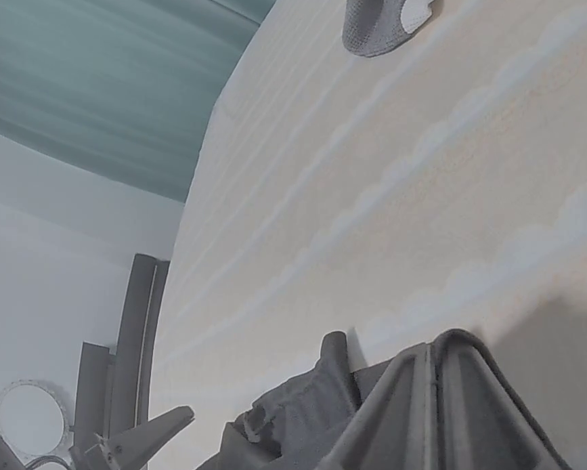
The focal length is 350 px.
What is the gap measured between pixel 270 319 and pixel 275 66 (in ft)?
1.566

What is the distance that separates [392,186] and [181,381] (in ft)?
1.914

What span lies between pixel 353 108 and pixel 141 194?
106.86 inches

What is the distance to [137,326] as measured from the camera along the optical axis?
240.3 cm

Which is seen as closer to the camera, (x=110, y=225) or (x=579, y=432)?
(x=579, y=432)

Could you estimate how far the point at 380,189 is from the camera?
199 millimetres

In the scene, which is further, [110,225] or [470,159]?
[110,225]

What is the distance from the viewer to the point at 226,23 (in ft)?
4.843

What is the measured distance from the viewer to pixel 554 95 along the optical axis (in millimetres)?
101

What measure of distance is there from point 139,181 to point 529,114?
280.5 centimetres

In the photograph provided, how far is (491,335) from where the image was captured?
0.114 meters

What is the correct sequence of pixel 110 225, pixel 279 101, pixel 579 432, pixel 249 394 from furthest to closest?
pixel 110 225, pixel 279 101, pixel 249 394, pixel 579 432

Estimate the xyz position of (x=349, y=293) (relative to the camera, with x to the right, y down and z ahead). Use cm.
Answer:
(3.1, 3.4, 20.7)

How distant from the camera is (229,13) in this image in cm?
143.5

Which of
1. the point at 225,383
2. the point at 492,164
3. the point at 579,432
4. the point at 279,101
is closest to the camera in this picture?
the point at 579,432

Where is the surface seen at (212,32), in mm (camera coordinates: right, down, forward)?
(-429, -900, 1525)

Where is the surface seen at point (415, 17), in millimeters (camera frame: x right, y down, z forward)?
(72, -143, 194)

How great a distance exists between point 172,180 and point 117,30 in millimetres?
1160

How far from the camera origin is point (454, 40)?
0.165 metres

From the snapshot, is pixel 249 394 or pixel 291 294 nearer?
pixel 291 294

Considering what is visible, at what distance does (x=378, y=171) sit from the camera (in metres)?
0.206

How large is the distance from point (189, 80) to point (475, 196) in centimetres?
193.5

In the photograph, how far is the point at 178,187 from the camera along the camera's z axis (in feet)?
8.717
